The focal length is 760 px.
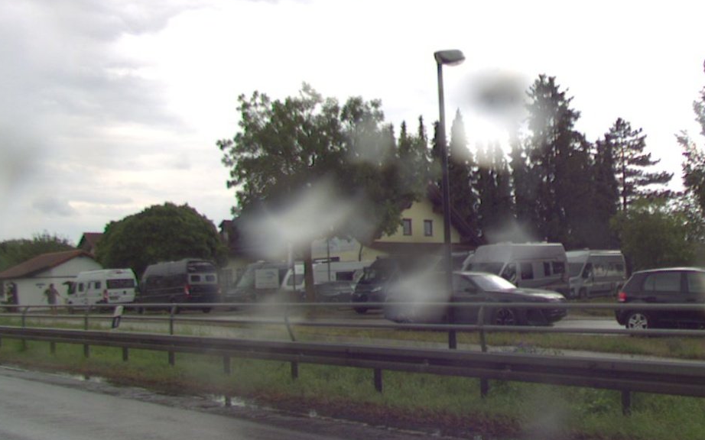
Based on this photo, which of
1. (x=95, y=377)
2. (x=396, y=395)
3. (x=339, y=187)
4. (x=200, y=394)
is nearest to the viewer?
(x=396, y=395)

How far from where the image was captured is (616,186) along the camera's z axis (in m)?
69.4

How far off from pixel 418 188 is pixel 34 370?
20799 millimetres

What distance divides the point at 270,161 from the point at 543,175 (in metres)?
32.5

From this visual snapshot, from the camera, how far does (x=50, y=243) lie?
3010 inches

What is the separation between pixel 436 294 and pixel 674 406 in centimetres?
1165

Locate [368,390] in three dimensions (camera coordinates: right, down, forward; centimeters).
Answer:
(23, 228, 1043)

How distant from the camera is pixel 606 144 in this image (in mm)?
69983

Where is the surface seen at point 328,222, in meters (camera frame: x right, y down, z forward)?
(-0.92, 0.13, 32.79)

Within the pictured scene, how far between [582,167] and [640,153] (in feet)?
22.9

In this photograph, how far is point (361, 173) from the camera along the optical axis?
33075 mm

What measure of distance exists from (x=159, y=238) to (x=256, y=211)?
1958 centimetres

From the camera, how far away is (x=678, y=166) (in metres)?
34.3

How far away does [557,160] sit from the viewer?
5734 cm

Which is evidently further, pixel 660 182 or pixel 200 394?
pixel 660 182

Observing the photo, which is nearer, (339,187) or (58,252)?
(339,187)

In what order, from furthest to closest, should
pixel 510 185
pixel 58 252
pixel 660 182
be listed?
pixel 58 252, pixel 660 182, pixel 510 185

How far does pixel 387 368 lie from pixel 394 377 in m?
1.87

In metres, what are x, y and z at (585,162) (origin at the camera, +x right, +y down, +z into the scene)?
(18.54, -4.58, 59.36)

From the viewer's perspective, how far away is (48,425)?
9610mm

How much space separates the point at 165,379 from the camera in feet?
44.1

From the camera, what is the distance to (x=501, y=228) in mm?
61457

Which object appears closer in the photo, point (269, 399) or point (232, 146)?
point (269, 399)
